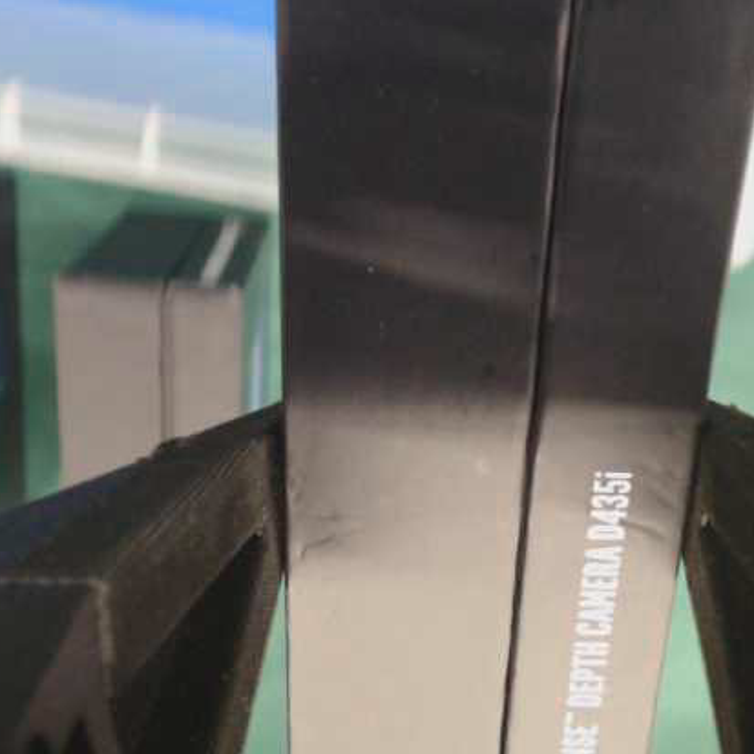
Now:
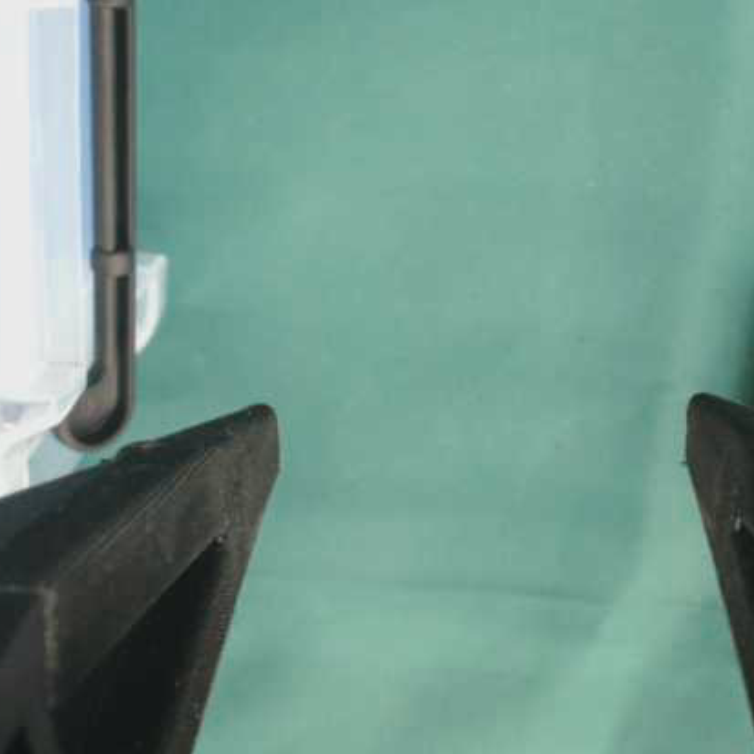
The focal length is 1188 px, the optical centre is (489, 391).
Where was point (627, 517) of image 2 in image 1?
out of view
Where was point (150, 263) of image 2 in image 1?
hidden
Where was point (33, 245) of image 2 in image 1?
out of view
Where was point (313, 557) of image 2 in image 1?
[723, 362]
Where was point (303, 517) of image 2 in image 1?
[724, 322]
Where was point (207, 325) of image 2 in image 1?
hidden
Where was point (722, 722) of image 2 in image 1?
out of view
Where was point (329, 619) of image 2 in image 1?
hidden
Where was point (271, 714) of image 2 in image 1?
hidden
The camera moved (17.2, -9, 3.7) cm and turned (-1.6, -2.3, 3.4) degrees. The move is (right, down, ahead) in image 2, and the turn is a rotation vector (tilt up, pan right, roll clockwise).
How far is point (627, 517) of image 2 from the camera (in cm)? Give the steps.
Match in image 1: out of view, so can't triangulate
Depth by eye ≈ 42.5 cm
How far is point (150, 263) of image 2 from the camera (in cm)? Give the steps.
Match in image 1: hidden, so can't triangulate
Depth by eye ≈ 36.9 cm
